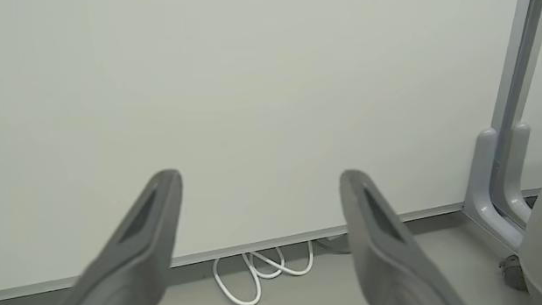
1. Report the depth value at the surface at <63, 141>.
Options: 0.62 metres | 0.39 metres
0.62 metres
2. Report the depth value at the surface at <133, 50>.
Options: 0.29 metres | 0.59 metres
0.59 metres
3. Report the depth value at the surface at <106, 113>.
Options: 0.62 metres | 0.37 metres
0.62 metres
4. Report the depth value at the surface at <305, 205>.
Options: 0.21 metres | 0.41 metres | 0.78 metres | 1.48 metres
0.78 metres
